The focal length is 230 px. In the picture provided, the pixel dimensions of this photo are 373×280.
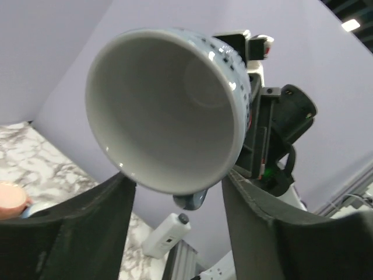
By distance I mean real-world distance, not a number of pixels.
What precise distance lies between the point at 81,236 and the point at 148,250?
29.00 inches

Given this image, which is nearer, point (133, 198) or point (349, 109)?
point (133, 198)

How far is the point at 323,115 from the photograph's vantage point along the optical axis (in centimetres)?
75.2

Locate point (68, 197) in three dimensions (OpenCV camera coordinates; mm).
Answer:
(-367, 170, 698)

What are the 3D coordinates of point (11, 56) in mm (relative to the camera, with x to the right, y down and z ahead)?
(-457, -224, 586)

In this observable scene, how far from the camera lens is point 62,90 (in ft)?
2.770

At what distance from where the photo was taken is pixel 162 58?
0.382 feet

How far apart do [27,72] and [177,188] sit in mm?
772

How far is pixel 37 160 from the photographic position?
72.5 cm

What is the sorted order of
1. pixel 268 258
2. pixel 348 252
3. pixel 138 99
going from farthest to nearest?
pixel 138 99, pixel 268 258, pixel 348 252

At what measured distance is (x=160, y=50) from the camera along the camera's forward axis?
0.354ft

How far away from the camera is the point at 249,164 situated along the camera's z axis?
202 millimetres

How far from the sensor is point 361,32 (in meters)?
2.782

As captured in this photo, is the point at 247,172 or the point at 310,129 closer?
the point at 247,172

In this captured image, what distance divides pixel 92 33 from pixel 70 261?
887 millimetres

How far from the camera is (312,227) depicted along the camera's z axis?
4.3 centimetres

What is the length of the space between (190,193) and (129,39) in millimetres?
67
